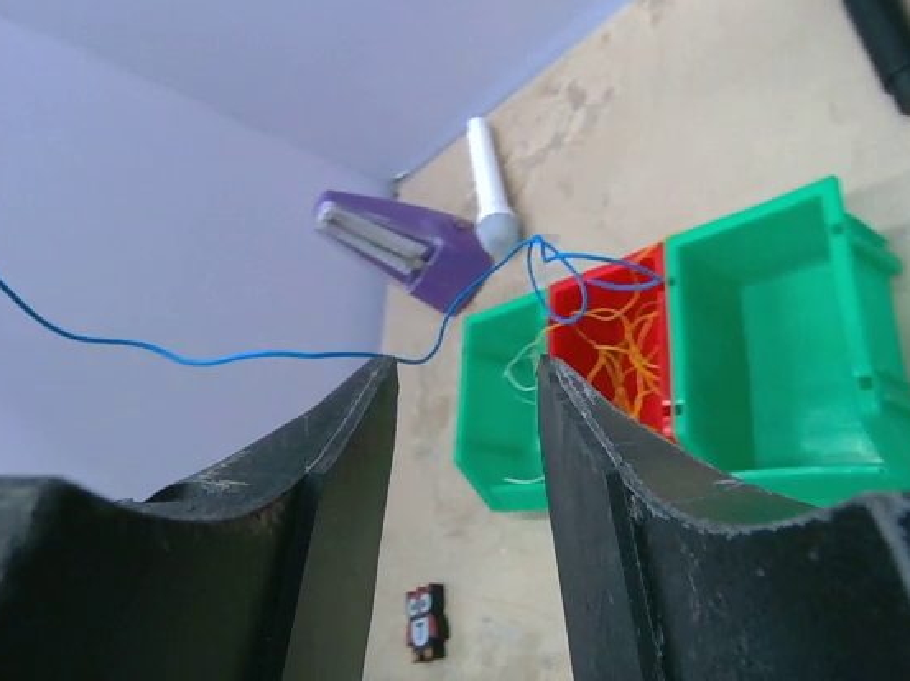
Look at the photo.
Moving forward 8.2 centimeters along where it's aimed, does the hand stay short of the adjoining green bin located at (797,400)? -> Yes
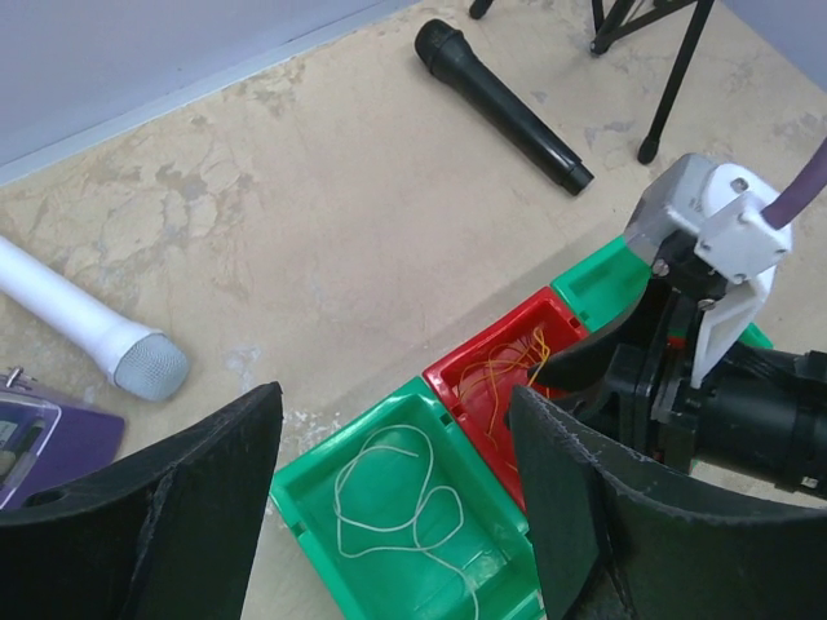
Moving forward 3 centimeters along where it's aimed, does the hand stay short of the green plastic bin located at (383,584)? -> No
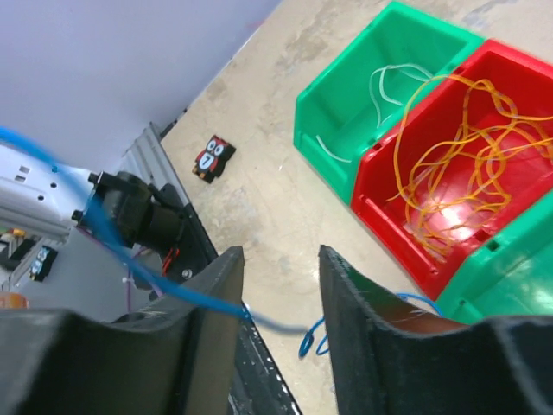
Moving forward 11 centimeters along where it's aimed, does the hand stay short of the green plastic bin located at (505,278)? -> No
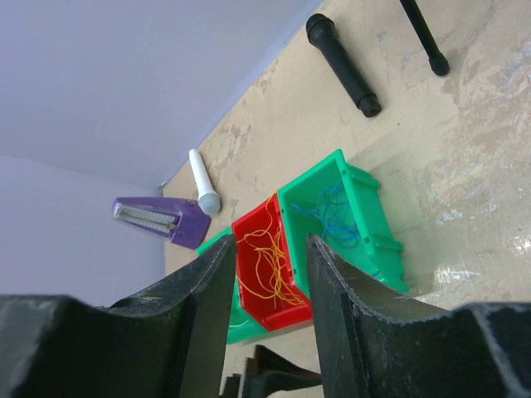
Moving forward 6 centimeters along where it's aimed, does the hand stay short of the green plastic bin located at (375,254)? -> Yes
